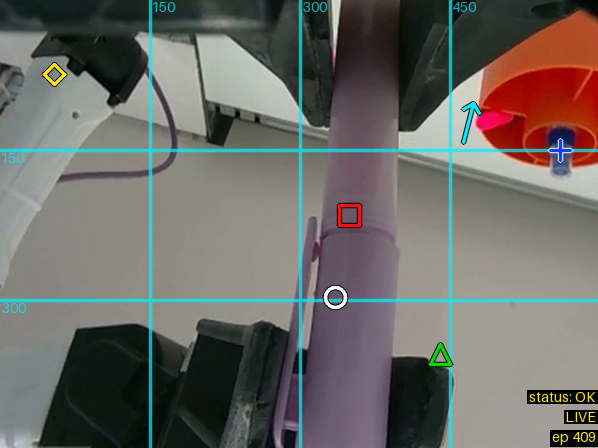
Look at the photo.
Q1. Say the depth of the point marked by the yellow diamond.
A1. About 0.483 meters.

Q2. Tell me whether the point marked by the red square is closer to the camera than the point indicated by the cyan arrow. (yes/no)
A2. Yes.

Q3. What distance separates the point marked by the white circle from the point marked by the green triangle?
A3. About 0.693 meters.

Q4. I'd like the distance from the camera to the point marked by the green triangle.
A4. About 0.749 meters.

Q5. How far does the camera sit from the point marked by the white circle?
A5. About 0.098 meters.

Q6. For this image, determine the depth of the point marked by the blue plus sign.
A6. About 0.454 meters.

